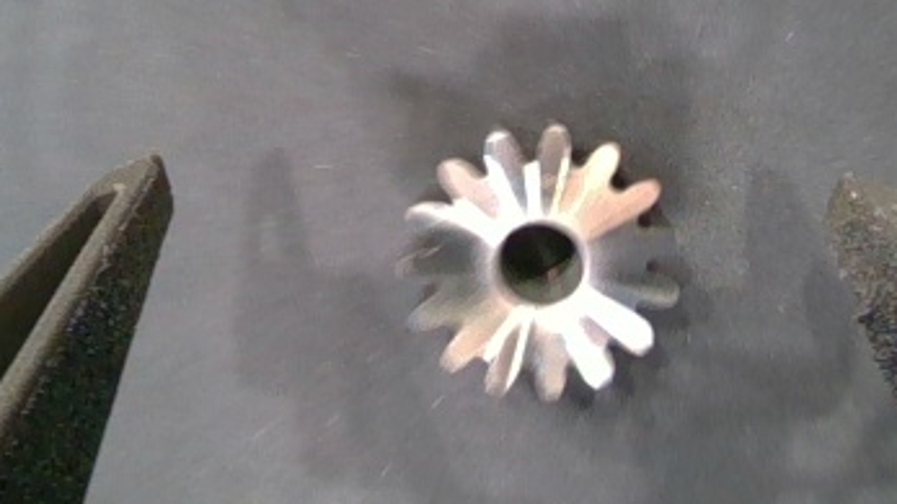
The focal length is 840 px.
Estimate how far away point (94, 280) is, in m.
0.10
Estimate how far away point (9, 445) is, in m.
0.08
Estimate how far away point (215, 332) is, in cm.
19.7
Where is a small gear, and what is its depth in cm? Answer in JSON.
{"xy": [536, 249], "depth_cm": 16.5}
